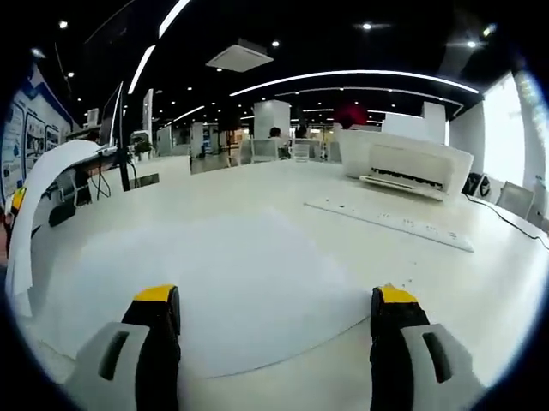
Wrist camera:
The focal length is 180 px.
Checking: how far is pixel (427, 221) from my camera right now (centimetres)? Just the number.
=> 22.0
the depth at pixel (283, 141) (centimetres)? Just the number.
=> 290.5
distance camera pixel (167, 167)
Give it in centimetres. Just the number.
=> 162.2
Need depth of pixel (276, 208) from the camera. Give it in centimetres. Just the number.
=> 27.3
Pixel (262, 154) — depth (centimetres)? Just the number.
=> 294.5
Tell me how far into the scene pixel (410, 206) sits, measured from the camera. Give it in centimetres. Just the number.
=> 28.4
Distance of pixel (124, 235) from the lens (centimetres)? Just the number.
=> 17.6
